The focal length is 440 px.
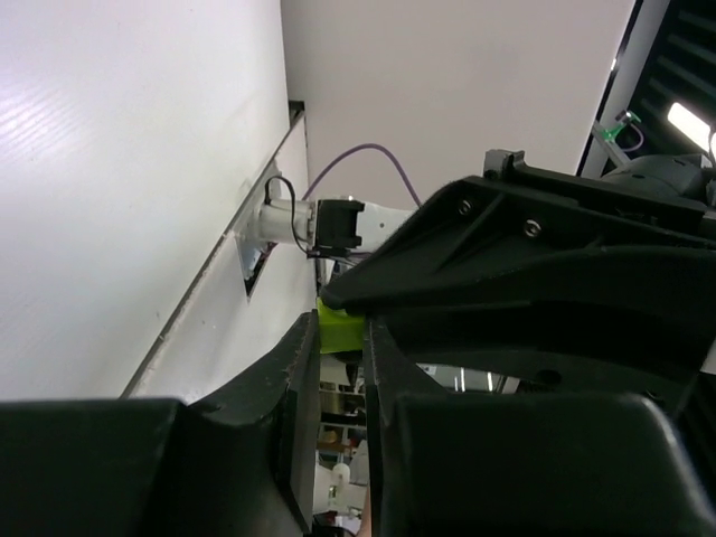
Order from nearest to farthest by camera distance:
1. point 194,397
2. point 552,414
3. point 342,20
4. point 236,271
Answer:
point 552,414, point 194,397, point 236,271, point 342,20

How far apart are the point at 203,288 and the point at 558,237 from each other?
40.9 cm

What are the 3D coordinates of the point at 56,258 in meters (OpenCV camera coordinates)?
(-0.192, -0.006, 0.272)

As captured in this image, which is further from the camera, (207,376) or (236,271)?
(236,271)

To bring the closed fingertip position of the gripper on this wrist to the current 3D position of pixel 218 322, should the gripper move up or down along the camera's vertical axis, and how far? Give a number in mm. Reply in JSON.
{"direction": "down", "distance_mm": 47}

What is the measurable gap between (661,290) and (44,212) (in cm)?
31.0

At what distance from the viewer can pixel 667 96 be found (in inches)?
91.72

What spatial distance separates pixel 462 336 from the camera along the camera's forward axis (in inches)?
5.92

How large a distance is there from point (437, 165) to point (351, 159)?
7.06 inches

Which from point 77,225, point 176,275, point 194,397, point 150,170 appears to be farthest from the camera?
point 194,397

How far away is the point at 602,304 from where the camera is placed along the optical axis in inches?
5.31

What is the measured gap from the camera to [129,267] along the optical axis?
349mm

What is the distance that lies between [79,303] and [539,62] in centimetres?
78.7

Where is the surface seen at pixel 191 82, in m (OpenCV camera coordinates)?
(-0.166, -0.181, 0.423)

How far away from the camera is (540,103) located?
806 mm

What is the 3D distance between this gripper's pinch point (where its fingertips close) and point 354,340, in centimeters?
0.9

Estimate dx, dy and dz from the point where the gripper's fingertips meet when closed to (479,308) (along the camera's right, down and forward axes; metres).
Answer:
(0.047, -0.005, 0.002)

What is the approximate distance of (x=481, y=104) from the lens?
818mm

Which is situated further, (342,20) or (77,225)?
(342,20)

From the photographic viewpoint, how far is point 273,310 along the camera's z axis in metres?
0.79

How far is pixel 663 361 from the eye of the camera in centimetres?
14.2

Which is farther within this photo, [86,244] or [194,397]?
[194,397]

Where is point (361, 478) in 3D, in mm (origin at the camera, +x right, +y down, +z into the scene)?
(-1, 561, 1169)

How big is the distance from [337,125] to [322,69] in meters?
0.11

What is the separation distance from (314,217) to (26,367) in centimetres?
41.7

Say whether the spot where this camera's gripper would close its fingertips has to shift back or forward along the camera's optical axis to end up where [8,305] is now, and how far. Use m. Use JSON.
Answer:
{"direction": "forward", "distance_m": 0.091}

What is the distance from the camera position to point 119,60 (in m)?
0.31
